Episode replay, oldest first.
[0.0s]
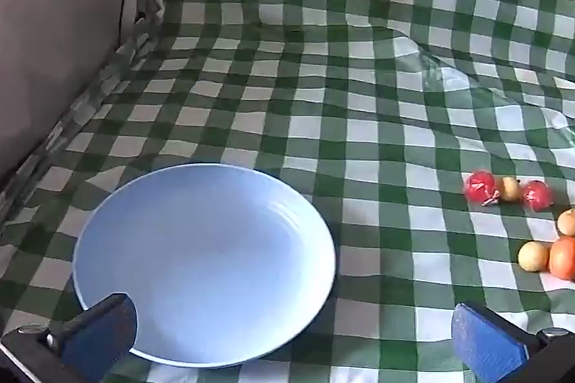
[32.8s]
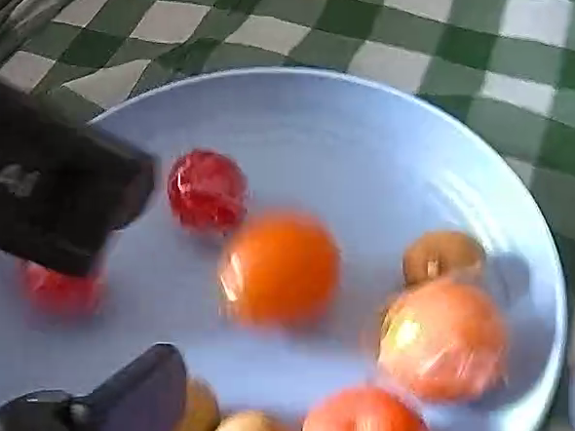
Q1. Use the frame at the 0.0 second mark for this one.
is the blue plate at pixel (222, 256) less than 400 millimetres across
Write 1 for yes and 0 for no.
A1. 1

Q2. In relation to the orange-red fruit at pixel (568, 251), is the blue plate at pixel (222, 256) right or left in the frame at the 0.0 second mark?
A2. left

